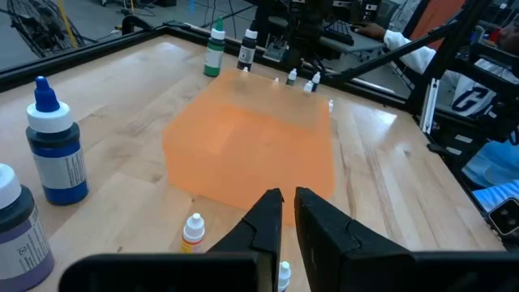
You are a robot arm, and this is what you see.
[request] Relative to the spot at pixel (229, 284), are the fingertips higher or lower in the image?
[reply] In the image, the fingertips appear higher than the spot at pixel (229, 284).
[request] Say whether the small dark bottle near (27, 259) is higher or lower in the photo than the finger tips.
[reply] The small dark bottle near (27, 259) is lower in the photo.
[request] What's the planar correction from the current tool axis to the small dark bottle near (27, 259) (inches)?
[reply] In the gripper frame, pointing the fingers straight at the small dark bottle near (27, 259) calls for a shift of 6.7 in left and 3.0 in down.
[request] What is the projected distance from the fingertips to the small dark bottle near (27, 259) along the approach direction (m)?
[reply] Something like 0.044 m.
